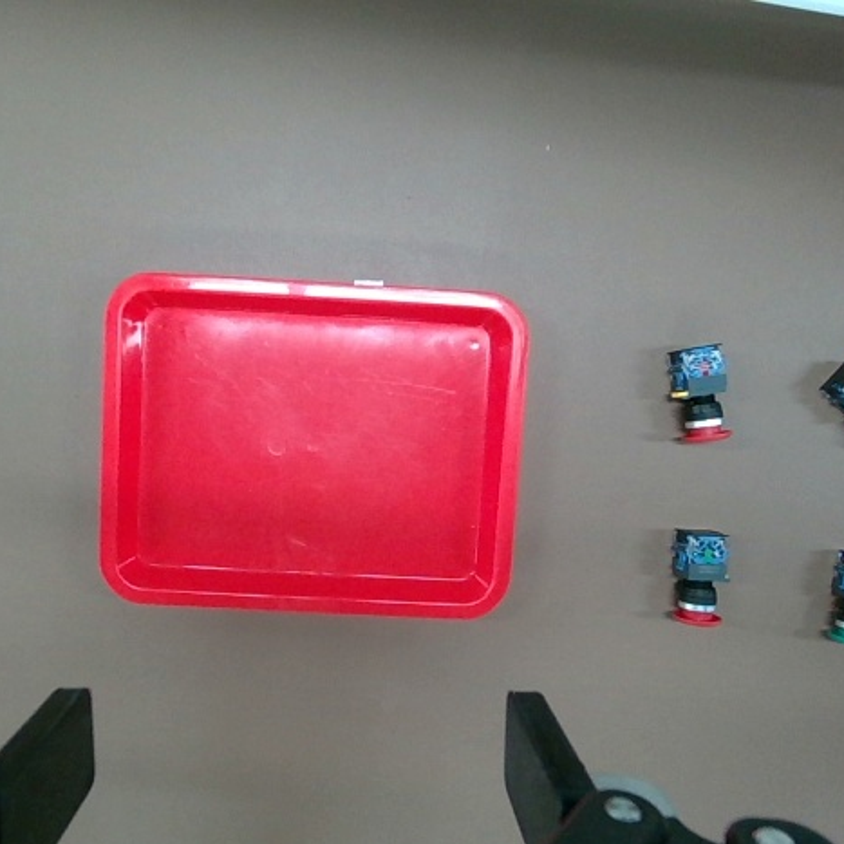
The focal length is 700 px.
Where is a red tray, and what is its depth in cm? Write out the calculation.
Location: (313, 438)
Edge pixels: (104, 435), (517, 459)
Size in the image = √((517 − 104)² + (459 − 435)²) = 414 px
Real size ≈ 33.1 cm
Distance from the camera = focal length × real size ÷ size in the image = 700 × 33.1 ÷ 414 = 56.0 cm
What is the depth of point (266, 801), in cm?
61.7
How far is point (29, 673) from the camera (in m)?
0.601
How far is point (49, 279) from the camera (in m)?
0.571
